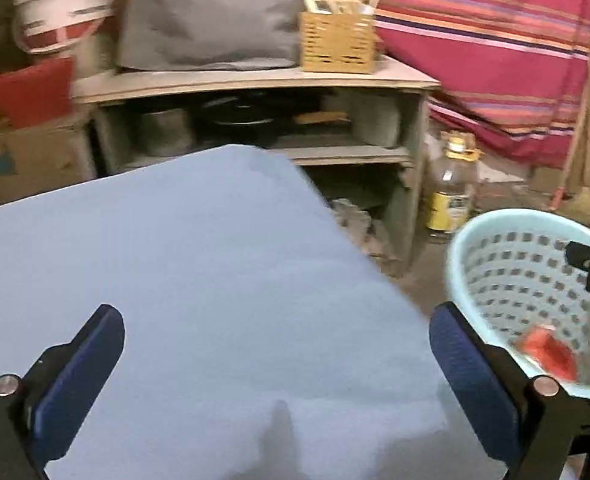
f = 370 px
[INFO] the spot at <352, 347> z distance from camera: 26.7 cm.
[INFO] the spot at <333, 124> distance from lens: 97.3 cm.
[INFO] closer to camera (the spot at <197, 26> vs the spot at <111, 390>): The spot at <111, 390>.
